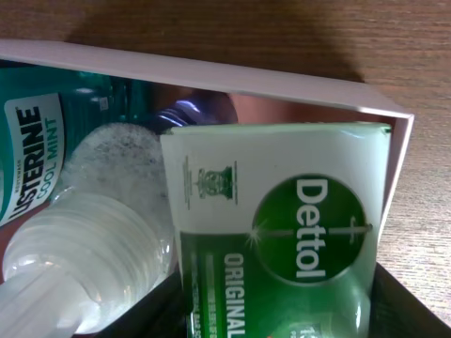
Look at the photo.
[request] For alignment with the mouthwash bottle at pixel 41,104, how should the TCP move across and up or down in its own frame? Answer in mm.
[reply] It's 94mm left and 44mm up.
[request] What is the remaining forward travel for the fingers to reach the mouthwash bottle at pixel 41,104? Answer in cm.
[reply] Still 5.0cm.
